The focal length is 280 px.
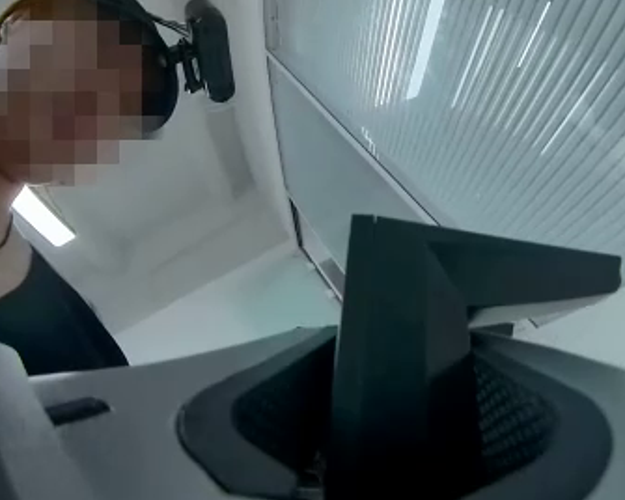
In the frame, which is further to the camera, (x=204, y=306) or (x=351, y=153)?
(x=204, y=306)

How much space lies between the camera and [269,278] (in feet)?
9.739

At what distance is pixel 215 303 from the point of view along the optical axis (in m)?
2.918

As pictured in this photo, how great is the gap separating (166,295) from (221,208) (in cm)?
114.6

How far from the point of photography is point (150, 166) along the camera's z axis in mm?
2575

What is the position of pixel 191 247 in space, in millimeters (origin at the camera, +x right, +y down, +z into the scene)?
(-1384, -5, 3280)

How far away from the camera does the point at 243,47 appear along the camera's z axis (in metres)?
1.471

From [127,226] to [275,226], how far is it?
5.267 feet

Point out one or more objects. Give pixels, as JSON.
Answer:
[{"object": "telephone", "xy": [396, 416]}]

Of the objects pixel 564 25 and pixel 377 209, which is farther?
pixel 377 209

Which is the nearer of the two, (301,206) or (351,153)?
(351,153)

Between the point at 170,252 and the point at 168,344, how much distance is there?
3.324ft

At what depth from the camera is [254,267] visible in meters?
3.054

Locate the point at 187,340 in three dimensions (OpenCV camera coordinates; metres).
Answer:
(-1.217, 0.881, 2.769)

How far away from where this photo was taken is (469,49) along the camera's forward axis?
38.1 cm

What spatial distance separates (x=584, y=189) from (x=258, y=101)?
1.772 m

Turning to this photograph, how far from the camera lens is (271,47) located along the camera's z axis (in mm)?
1175

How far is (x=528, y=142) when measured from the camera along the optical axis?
1.245ft
